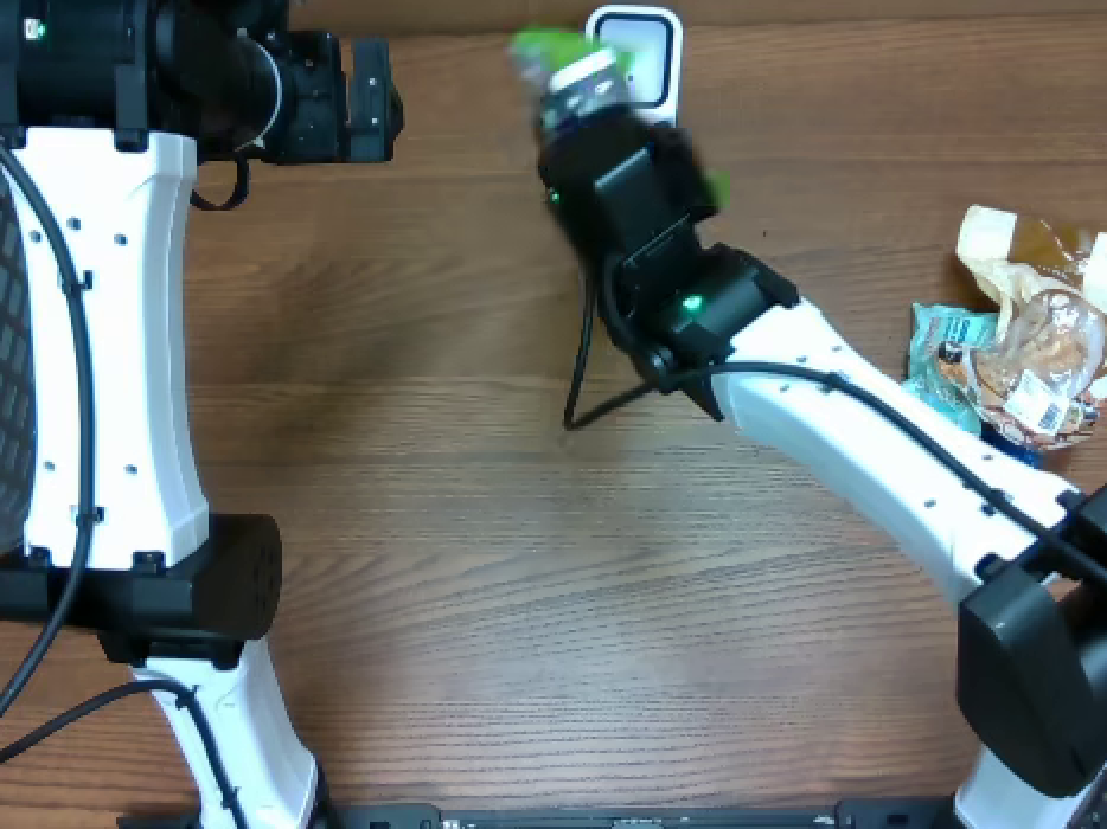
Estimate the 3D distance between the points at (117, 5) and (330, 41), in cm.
18.0
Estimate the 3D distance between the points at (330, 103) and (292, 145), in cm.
3.1
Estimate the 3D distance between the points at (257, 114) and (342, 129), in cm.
5.3
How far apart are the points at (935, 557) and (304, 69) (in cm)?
40.2
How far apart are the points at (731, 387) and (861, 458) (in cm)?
8.0
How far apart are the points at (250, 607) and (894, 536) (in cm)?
30.6
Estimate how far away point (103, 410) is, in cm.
43.5
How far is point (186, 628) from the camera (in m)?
0.451
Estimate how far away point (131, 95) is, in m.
0.411
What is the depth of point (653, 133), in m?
0.703
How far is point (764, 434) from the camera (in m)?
0.560
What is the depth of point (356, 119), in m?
0.598
